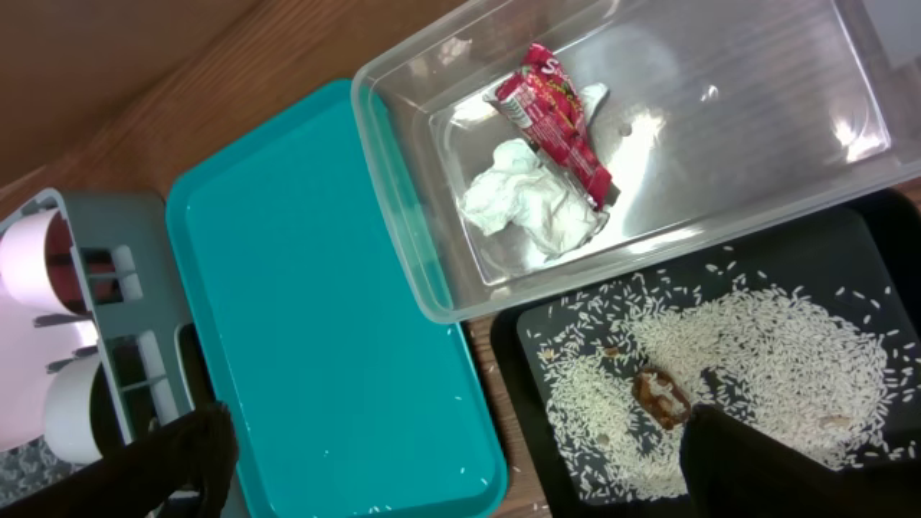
[request] In the left-right direction, how far is the teal tray at column 347, row 383 from the fingers? In centimetres, please.
[reply] 10.8 left
[request] What's the lateral misalignment of the black tray at column 868, row 229 relative to the jaws? In centimetres, please.
[reply] 26.2 right
[request] how far forward along the approach axis is the black tray at column 868, row 229 relative to the finger tips
In centimetres, please. Digits only.
[reply] 20.6
[request] How far ahead of your fingertips is the teal tray at column 347, row 383, counting only the way the gripper faces? In centimetres, please. Digits only.
[reply] 29.1
